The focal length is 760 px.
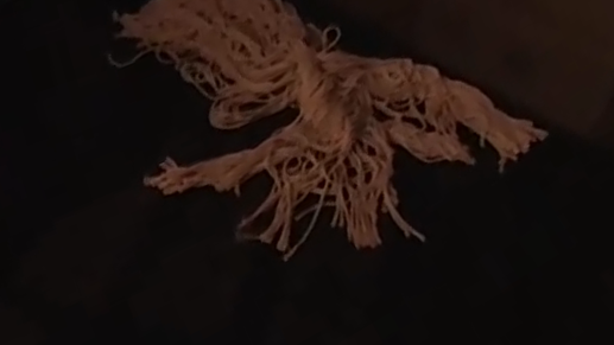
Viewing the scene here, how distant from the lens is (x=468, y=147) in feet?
1.89

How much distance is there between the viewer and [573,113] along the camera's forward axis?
1.19m

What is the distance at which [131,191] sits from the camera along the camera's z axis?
54.4 centimetres

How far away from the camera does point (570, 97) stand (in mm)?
1186

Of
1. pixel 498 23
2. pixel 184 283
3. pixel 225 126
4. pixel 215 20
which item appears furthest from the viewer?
pixel 498 23

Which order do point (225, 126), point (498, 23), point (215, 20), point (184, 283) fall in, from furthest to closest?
point (498, 23) → point (215, 20) → point (225, 126) → point (184, 283)

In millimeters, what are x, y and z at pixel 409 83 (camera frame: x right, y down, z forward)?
(84, -73, 621)

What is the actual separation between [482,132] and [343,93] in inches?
4.49

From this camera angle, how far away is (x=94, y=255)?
0.53 meters

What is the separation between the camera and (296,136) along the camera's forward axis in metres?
0.57

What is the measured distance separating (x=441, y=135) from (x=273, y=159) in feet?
0.43

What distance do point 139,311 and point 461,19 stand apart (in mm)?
1088

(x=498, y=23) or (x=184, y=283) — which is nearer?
(x=184, y=283)

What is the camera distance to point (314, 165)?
0.55m

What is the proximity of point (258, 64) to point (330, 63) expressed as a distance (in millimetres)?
60

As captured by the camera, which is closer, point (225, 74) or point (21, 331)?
point (21, 331)

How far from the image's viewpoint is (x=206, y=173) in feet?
1.81

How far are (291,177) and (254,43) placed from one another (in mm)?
153

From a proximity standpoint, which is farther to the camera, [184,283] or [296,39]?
[296,39]

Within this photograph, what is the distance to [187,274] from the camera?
0.52 m

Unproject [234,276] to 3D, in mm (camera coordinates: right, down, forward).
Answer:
(-47, 68, 505)

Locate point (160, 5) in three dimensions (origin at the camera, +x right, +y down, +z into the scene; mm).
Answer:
(-137, -158, 710)

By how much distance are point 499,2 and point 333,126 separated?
0.83 meters
